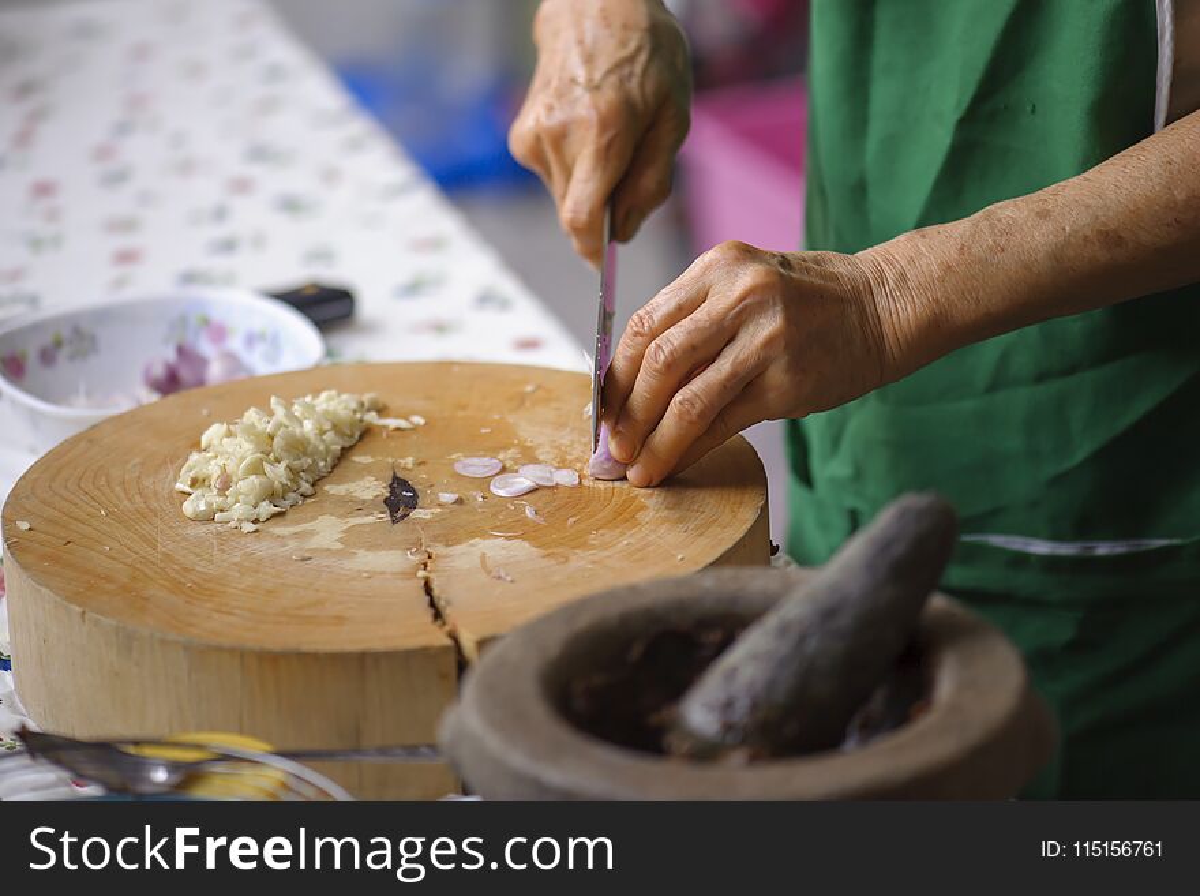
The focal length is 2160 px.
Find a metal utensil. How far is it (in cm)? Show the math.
Position in the image: (169, 775)
Opposite edges: (30, 754), (439, 758)
Apparent size = √((439 − 30)² + (758 − 754)²) = 409 px
Actual size ≈ 16.3 cm
Depth = focal length × actual size / apparent size = 2160 × 16.3 / 409 = 86.1 cm
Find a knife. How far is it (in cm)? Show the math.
Position in the image: (603, 325)
Opposite edges: (595, 450), (611, 207)
Apparent size = √((611 − 595)² + (450 − 207)²) = 244 px
Actual size ≈ 12.4 cm
Depth = focal length × actual size / apparent size = 2160 × 12.4 / 244 = 109.8 cm
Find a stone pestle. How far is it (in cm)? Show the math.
Position in the image: (820, 644)
Opposite edges: (683, 756), (953, 513)
Apparent size = √((953 − 683)² + (756 − 513)²) = 363 px
Actual size ≈ 13.0 cm
Depth = focal length × actual size / apparent size = 2160 × 13.0 / 363 = 77.4 cm
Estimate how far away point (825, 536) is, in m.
1.38
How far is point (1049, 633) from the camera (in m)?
1.28
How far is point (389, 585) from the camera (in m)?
0.94
